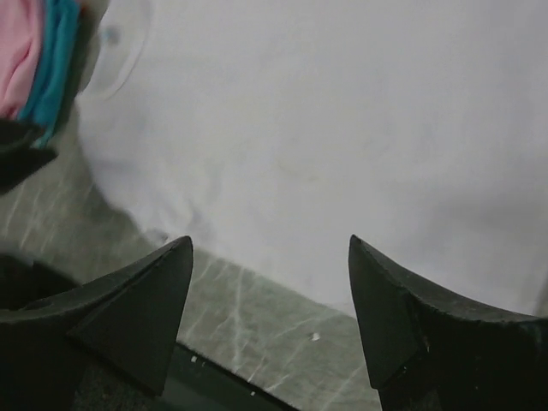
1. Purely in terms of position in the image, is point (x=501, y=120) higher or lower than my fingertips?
Higher.
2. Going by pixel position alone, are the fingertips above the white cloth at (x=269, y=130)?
No.
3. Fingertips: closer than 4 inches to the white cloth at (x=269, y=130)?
No.
